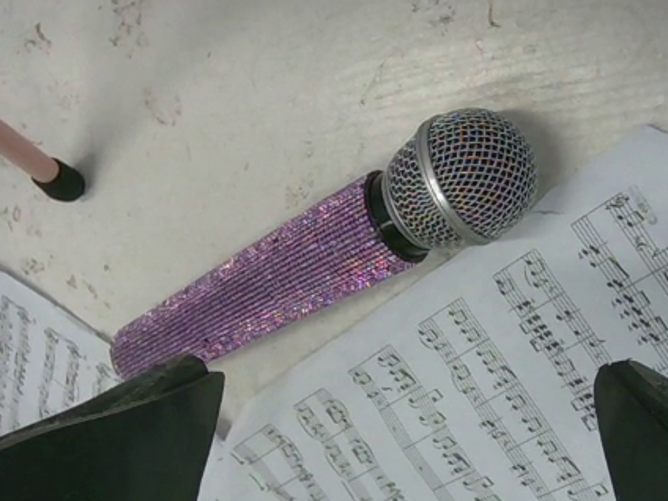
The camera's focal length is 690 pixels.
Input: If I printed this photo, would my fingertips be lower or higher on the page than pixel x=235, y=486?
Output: higher
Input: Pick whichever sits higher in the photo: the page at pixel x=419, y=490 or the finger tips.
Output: the finger tips
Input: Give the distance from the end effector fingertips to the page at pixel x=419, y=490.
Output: 19.6 cm
